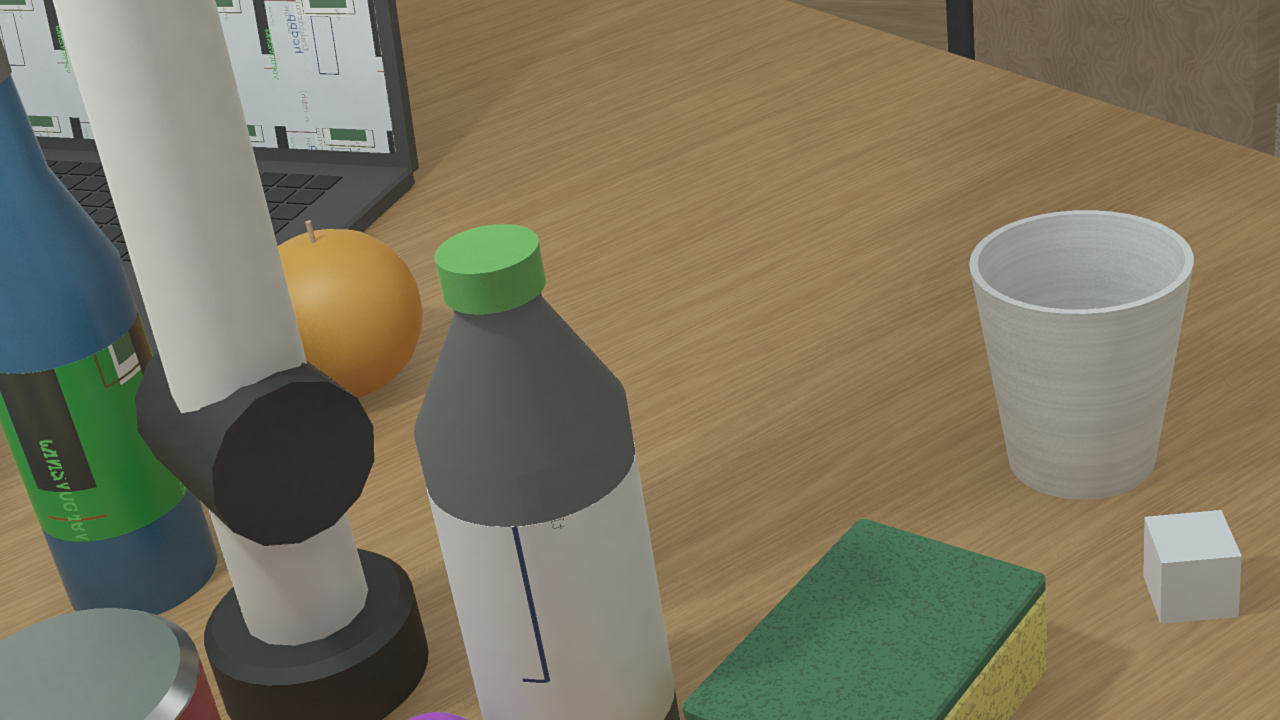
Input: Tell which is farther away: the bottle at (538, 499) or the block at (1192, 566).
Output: the block
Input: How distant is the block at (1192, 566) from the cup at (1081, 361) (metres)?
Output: 0.08 metres
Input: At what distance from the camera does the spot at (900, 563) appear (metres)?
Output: 0.57 metres
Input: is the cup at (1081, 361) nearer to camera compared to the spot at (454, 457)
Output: no
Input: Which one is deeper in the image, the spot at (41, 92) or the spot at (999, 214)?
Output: the spot at (41, 92)
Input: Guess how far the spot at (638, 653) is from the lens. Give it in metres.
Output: 0.54 metres
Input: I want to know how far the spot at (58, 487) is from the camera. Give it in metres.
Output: 0.64 metres
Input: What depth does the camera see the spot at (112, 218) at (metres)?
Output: 0.98 metres
